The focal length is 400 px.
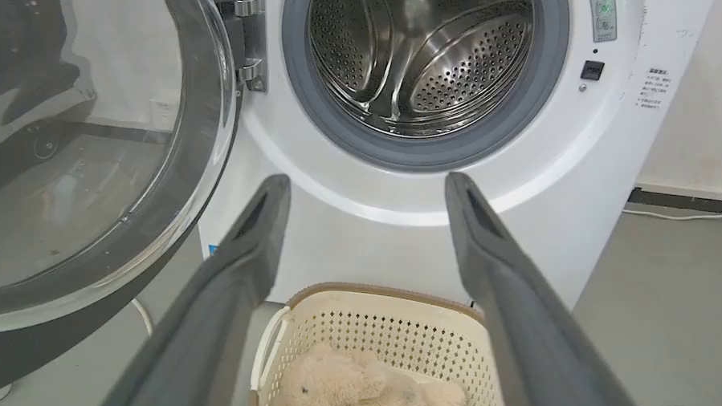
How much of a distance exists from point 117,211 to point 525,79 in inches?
18.36

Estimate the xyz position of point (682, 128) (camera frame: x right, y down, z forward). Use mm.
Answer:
(838, -190, 957)

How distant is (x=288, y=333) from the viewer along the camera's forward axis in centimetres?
54.6

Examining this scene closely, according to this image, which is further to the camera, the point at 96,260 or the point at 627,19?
the point at 627,19

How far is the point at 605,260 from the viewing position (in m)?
0.894

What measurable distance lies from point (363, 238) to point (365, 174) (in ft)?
0.331

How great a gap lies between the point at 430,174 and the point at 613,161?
23.3 centimetres

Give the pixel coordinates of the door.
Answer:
(27, 107)

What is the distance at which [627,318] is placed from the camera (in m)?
0.761

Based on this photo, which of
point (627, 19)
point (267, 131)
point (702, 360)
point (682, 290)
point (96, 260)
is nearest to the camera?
point (96, 260)

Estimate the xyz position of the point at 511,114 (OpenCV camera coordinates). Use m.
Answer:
(0.190, -0.112, 0.482)

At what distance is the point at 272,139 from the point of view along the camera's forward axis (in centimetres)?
54.3

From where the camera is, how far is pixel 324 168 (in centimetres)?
56.1

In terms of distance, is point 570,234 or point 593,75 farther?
point 570,234

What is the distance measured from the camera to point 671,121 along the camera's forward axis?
37.27 inches

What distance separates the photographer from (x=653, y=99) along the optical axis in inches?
16.81

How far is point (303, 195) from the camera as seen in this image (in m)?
0.566

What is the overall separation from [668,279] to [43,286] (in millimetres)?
1073
